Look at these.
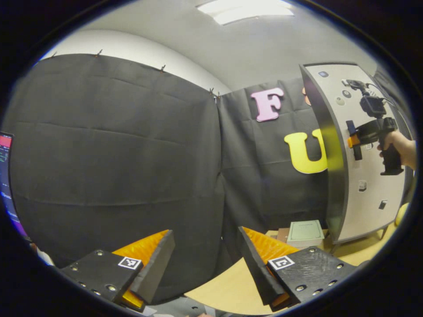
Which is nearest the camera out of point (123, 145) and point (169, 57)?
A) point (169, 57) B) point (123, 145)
B
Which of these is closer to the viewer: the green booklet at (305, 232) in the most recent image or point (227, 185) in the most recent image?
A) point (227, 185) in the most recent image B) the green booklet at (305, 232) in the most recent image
B
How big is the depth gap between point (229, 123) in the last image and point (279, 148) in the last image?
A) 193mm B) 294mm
B
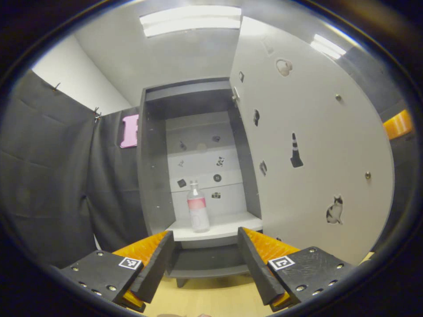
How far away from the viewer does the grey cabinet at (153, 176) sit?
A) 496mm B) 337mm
A
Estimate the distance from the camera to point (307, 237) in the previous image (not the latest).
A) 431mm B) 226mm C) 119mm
A
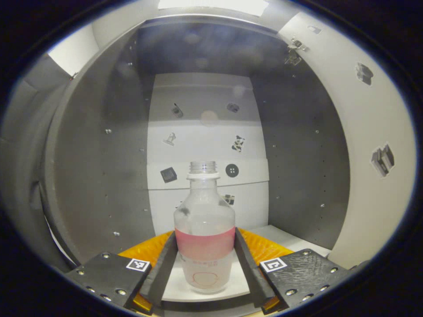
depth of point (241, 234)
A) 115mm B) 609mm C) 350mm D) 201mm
A
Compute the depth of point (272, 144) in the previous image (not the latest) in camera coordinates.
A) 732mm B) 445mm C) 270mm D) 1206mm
C
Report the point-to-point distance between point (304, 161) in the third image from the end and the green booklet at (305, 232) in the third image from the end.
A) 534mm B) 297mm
A
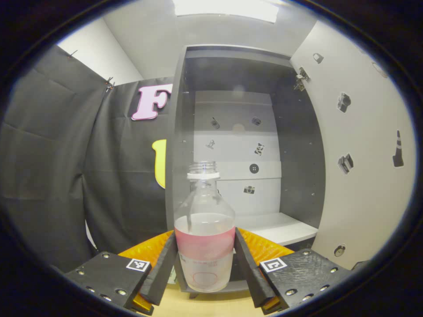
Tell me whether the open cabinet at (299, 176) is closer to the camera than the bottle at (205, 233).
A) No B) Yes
A
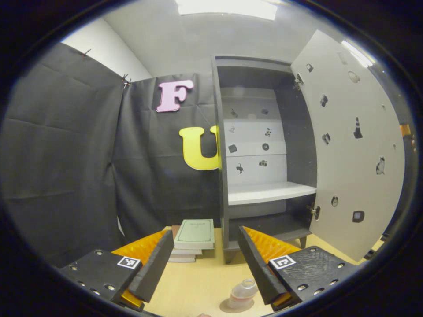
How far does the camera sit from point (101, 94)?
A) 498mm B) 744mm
B
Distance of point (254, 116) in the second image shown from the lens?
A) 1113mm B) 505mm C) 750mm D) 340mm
D
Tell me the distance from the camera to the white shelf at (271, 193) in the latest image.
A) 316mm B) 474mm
B
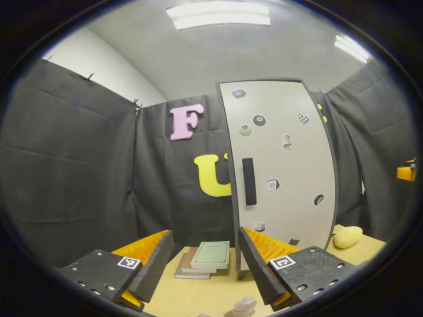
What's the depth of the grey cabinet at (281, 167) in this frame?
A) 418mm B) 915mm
A
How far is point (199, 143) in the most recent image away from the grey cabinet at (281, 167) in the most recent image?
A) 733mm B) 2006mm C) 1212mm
A
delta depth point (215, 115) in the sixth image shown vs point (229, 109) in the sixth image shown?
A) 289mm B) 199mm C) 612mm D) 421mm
C
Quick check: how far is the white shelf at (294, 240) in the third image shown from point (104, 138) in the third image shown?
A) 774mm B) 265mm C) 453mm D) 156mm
C
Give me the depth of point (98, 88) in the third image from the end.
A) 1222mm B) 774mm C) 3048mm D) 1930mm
B
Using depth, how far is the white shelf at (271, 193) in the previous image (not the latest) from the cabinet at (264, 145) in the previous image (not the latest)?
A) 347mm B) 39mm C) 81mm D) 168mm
A
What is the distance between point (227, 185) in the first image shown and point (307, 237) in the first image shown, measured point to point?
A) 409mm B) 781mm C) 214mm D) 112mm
B
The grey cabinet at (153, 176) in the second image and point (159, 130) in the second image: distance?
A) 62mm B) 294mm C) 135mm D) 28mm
B
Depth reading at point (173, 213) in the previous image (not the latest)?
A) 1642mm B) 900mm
B
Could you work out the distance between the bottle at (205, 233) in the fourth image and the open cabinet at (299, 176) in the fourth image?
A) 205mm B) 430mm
B
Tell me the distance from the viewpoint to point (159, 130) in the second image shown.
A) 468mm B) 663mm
B
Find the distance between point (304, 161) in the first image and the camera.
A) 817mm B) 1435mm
A
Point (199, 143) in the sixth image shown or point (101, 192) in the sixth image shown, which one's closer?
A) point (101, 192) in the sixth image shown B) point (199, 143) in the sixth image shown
A
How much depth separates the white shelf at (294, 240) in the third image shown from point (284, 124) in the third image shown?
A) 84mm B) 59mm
A
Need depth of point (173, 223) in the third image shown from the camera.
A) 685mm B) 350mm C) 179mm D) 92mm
B
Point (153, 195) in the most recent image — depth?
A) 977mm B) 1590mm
A
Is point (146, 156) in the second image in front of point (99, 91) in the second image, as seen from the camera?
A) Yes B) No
A
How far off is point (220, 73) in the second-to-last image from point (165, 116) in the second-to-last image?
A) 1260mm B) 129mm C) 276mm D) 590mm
D
